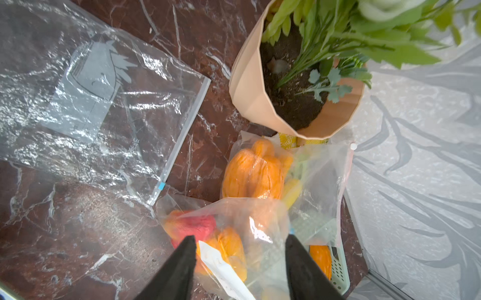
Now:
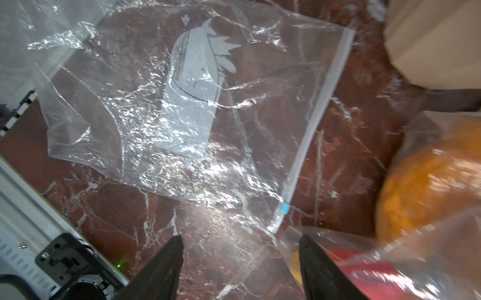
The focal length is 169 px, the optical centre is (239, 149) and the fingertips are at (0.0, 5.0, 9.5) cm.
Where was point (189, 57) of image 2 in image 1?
[90, 61]
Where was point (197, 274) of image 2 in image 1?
[72, 247]
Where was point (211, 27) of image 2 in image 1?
[113, 46]
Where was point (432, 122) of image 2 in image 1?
[241, 137]
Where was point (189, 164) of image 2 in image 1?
[77, 145]
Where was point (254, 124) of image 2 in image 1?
[142, 122]
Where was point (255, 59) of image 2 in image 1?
[147, 78]
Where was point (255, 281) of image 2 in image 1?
[132, 248]
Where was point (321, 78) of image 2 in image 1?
[192, 101]
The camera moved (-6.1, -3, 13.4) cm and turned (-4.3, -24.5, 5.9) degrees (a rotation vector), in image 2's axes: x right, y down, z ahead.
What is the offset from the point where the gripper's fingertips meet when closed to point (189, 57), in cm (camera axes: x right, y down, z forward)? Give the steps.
In image 1: (90, 61)
Lens distortion: small, but non-square pixels can throw off triangulation
Depth by eye ≈ 21.8 cm
Right of the camera ≈ -6.5 cm
Down from the camera ≈ -11.2 cm
Offset = (right, down, depth) − fingertips = (-6.5, -11.2, 21.8) − (0.0, 5.0, 9.5) = (-6.5, -16.2, 12.3) cm
Between the fingers? no
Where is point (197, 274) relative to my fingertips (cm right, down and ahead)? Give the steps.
In image 1: (72, 247)
Lens distortion: small
Without the rotation = (72, 247) rotated by (4.3, 24.5, -5.9) degrees = (187, 220)
Disparity in y = 220 − 274 = -54 px
Pixels from centre = 220 − 149 = 71 px
Depth = (focal length × move down − pixels from centre × move ahead) / disparity = (169 × (-3) − 71 × 13.4) / (-54) = (-507 − 951.4) / (-54) = -1458.4 / (-54) = 27.0 cm
Right of the camera ≈ -6.7 cm
Down from the camera ≈ 18.8 cm
Offset = (right, down, depth) − fingertips = (-6.7, 18.8, 27.0) − (0.0, 5.0, 9.5) = (-6.7, 13.8, 17.5) cm
Between the fingers? no
